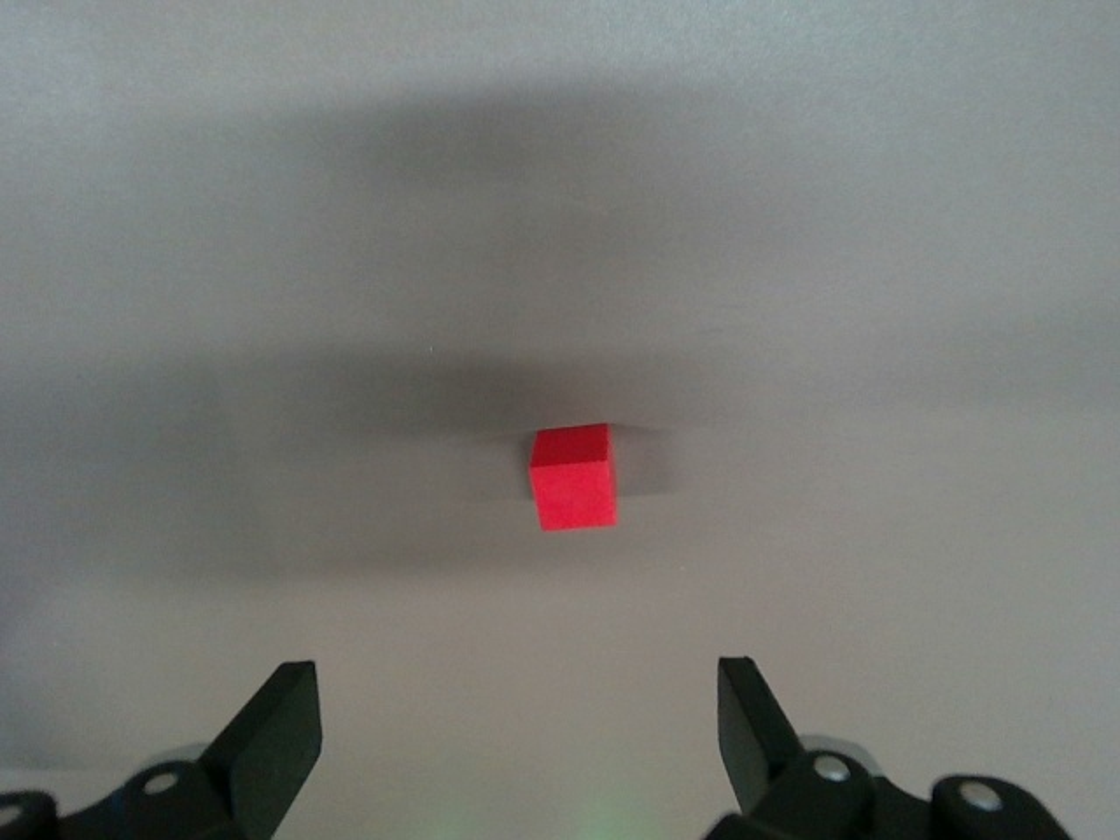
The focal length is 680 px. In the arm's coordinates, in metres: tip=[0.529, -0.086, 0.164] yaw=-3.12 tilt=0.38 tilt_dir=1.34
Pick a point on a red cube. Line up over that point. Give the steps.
Red cube: at (573, 459)
Going straight down, the gripper lands at: (571, 379)
Offset right in the image ~ 0.002 m
Offset up in the image ~ -0.026 m
Image right, in the arm's axes = (cos(yaw), sin(yaw)) = (cos(-3.12), sin(-3.12)) = (-1.000, -0.022)
Image up, in the arm's axes = (-sin(yaw), cos(yaw)) = (0.022, -1.000)
Move = offset right * image right + offset up * image up = 0.002 * (-1.000, -0.022) + (-0.026) * (0.022, -1.000) = (-0.003, 0.026) m
Goal = tip + move = (0.529, -0.086) + (-0.003, 0.026) = (0.526, -0.060) m
Length of the move = sqrt((-0.003)**2 + 0.026**2) = 0.026 m
Lined up already (within 0.02 m)? 0.026 >= 0.02, so no
